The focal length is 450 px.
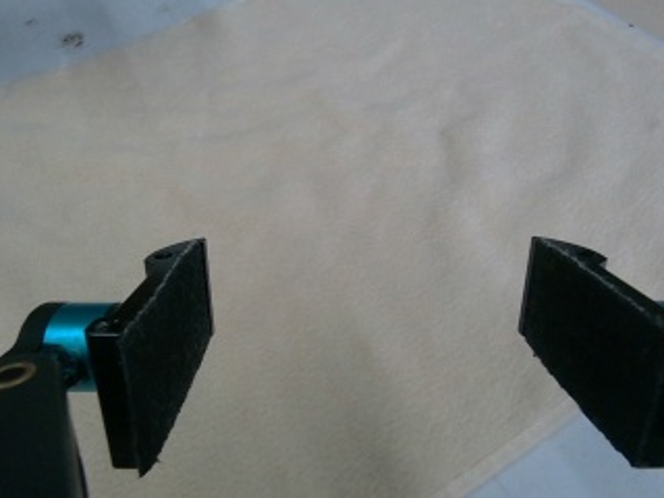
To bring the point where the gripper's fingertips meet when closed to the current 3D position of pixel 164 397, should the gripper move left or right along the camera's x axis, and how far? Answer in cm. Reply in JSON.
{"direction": "left", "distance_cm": 3.4}

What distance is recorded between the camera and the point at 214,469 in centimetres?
16.7

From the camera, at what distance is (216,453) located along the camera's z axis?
0.171 metres

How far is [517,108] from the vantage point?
267mm

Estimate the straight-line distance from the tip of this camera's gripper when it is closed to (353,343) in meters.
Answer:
0.087

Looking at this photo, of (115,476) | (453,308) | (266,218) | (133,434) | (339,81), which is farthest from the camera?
(339,81)

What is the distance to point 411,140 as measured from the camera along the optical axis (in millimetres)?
257

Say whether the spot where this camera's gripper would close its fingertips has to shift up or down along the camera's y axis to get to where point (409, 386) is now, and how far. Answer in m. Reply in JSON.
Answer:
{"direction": "down", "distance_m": 0.049}

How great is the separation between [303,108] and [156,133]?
91 millimetres

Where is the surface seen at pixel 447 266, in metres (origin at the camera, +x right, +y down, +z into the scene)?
(0.054, 0.008, 0.212)

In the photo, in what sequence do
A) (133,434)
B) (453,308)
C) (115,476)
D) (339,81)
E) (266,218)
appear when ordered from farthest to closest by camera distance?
1. (339,81)
2. (266,218)
3. (453,308)
4. (115,476)
5. (133,434)

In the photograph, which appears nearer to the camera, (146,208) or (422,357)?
(422,357)

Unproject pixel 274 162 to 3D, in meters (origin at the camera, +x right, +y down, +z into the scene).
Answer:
(-0.032, -0.048, 0.252)

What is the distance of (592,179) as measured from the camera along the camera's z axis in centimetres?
23.7

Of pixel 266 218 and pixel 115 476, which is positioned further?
pixel 266 218

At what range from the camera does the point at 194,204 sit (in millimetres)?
238

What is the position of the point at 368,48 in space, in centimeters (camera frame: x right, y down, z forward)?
(2.4, -13.5, 30.5)

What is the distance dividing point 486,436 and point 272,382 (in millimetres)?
85

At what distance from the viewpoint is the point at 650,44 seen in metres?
0.296

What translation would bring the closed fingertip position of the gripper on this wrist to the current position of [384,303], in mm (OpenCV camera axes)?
(18, 18, 90)

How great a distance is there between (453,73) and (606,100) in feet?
0.297

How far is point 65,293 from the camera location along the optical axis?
0.212 m

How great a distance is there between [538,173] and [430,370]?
12.5 centimetres

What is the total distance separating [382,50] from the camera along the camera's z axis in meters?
0.303

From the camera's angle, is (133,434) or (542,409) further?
(542,409)

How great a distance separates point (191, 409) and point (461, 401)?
10.8 centimetres

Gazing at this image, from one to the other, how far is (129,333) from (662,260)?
23.2 cm
